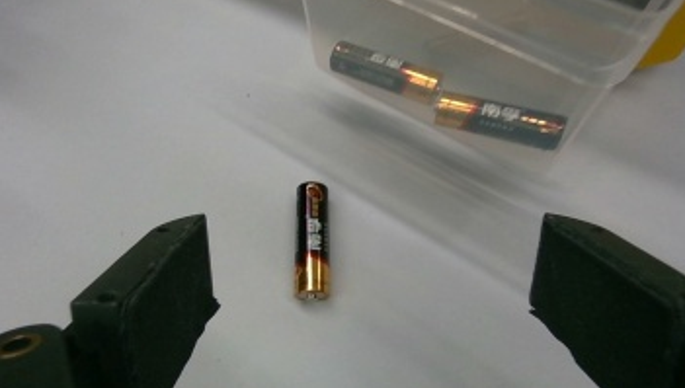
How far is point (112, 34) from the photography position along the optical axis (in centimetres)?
26.1

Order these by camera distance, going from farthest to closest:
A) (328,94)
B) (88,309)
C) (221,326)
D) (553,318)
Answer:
(328,94), (221,326), (553,318), (88,309)

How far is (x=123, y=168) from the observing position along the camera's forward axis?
8.23 inches

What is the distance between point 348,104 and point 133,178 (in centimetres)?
11.2

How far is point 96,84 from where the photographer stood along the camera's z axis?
0.240m

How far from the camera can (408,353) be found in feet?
0.515

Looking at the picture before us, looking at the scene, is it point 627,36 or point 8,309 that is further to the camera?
point 8,309

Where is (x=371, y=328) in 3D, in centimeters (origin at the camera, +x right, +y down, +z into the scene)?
(1.1, 5.2, 16.3)

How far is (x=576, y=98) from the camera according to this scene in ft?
0.424

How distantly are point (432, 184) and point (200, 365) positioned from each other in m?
0.123

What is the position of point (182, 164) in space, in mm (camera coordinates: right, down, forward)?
(-79, -14, 207)

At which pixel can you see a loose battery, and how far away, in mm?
(311, 240), 172 mm

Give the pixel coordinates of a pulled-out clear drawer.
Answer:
(508,65)

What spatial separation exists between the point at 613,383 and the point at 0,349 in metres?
0.099

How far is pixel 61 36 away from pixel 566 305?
309mm

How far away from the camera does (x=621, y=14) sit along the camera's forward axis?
98mm

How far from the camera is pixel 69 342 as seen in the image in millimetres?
63

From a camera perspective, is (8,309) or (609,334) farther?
(8,309)

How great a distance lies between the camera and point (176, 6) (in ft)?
0.883
